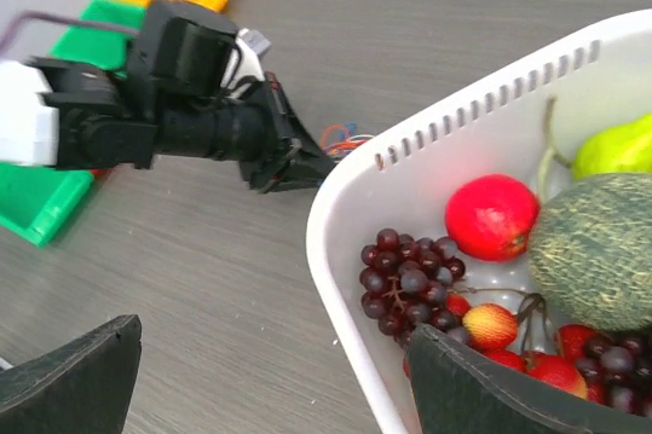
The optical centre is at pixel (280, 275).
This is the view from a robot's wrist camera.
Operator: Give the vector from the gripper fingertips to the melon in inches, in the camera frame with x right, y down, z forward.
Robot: (8.6, -1.4, 6.7)
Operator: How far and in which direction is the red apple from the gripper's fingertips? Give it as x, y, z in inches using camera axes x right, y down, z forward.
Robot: (7.1, -2.7, 9.6)
